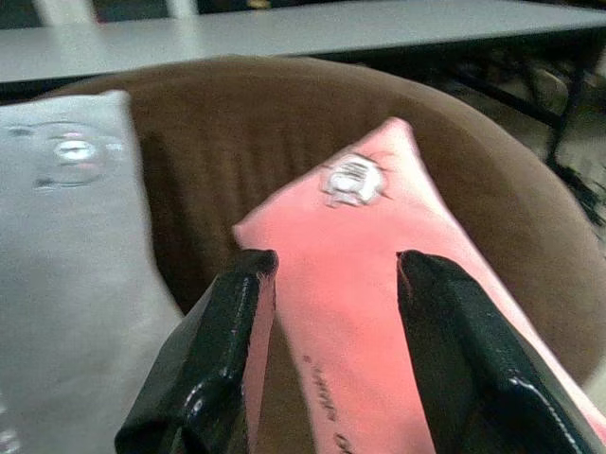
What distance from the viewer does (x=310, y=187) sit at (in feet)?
1.581

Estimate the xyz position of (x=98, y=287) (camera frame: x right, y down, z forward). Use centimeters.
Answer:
(-21.5, 6.1, 39.4)

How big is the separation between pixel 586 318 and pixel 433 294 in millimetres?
435

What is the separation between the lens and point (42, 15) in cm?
103.1

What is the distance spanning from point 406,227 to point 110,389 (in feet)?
1.161

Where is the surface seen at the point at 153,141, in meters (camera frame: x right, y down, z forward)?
(-0.213, -0.120, 0.532)

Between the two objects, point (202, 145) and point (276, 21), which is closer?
point (202, 145)

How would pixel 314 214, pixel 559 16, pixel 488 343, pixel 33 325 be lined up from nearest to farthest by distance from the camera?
pixel 488 343
pixel 33 325
pixel 314 214
pixel 559 16

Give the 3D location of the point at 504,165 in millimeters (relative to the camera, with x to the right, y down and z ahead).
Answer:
(238, -75, 465)

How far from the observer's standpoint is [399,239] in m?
0.401

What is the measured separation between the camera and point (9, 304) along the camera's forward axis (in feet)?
1.166

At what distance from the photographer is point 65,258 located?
37.8 centimetres

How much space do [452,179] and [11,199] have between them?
18.85 inches

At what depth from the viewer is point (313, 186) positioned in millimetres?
479

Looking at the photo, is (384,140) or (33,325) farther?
(384,140)

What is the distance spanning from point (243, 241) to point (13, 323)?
0.877 feet

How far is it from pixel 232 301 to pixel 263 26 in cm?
92.7

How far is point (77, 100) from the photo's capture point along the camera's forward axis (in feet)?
1.404

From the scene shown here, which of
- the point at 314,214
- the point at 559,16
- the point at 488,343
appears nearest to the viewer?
the point at 488,343

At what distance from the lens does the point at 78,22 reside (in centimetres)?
105.6

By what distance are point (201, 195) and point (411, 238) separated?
0.309m

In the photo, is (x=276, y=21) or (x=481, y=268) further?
(x=276, y=21)

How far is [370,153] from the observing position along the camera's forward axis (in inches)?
18.13
